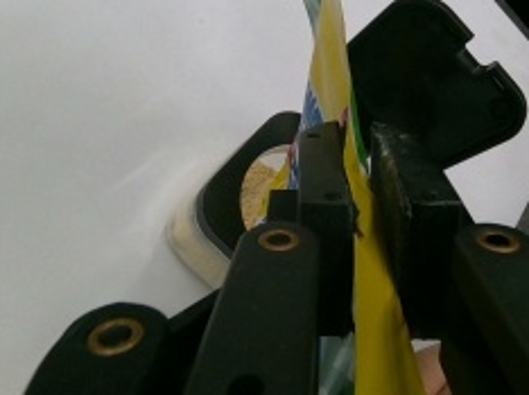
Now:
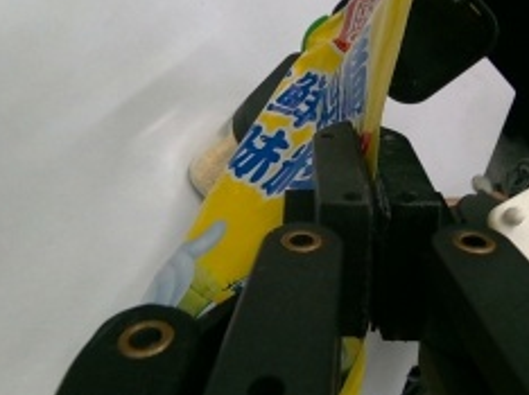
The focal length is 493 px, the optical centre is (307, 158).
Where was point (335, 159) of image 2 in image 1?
on the gripper
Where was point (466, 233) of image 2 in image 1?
on the gripper
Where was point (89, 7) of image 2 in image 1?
[69, 36]
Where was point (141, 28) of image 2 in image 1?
[128, 56]
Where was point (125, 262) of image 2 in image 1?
hidden
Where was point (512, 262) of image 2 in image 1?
on the gripper
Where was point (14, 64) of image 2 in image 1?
out of view
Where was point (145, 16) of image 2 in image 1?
[134, 42]
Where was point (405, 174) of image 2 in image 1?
on the gripper
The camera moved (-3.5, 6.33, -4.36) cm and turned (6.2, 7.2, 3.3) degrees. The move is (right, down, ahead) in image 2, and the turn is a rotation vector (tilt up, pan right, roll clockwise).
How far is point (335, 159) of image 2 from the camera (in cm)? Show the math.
In image 1: it moves with the camera, so can't triangulate
Depth by eye ≈ 9.7 cm
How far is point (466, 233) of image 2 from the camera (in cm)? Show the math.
In image 1: it moves with the camera, so can't triangulate
Depth by eye ≈ 7.7 cm
